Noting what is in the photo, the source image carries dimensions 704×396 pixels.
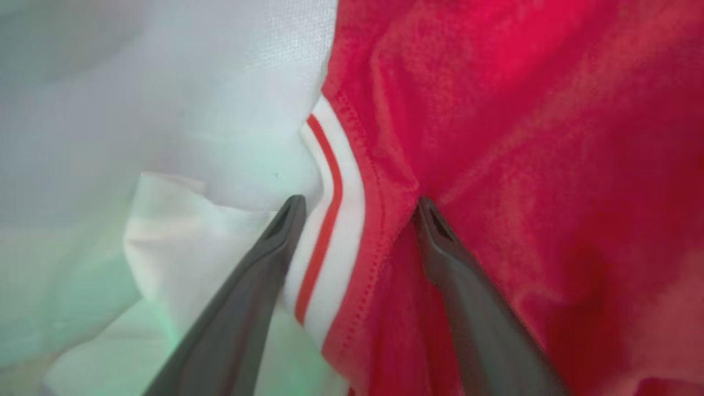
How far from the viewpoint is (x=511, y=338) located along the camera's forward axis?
0.058 m

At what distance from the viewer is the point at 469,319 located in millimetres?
65

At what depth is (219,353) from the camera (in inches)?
2.22

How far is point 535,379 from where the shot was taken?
0.168 ft

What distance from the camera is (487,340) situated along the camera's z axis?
60 millimetres

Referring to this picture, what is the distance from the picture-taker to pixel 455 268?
75 millimetres

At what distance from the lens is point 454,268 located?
7.5cm

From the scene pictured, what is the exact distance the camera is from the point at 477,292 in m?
0.068
